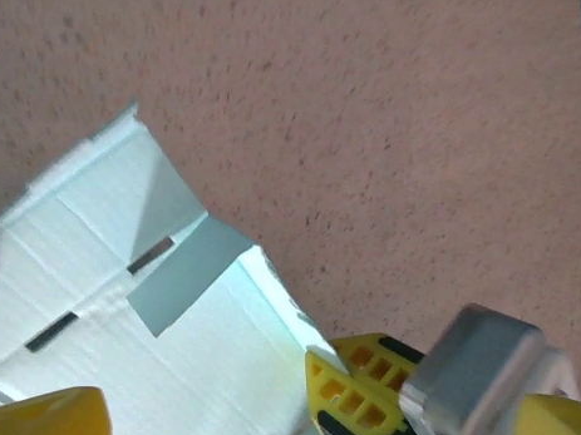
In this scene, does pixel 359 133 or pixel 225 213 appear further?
pixel 359 133

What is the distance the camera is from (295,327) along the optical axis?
21.9 cm

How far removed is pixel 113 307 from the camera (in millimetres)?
188

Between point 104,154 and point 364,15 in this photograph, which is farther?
point 364,15

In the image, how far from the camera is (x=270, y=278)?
179 mm

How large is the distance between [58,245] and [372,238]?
210mm

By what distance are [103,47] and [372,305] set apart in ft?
0.724

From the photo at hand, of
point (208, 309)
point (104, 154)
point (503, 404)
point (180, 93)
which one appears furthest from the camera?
point (180, 93)

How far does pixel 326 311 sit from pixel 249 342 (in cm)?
9.0

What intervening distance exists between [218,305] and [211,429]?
69 mm

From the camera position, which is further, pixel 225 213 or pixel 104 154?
pixel 225 213

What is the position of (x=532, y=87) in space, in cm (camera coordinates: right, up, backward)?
(22.2, 11.9, -44.3)

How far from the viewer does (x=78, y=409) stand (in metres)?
0.083

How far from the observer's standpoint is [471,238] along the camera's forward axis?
383 mm

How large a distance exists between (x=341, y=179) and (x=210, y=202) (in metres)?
0.093

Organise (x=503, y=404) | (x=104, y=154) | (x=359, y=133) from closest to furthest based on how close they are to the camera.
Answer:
(x=503, y=404), (x=104, y=154), (x=359, y=133)

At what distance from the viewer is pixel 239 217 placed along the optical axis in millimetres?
280

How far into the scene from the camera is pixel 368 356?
22.2cm

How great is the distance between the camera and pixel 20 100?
22.7cm

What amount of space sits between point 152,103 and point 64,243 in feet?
0.368

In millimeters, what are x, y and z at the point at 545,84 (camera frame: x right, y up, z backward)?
(239, 125, -455)

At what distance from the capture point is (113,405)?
20.2 cm

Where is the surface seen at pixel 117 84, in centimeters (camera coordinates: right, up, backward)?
(-8.7, 6.7, -25.1)
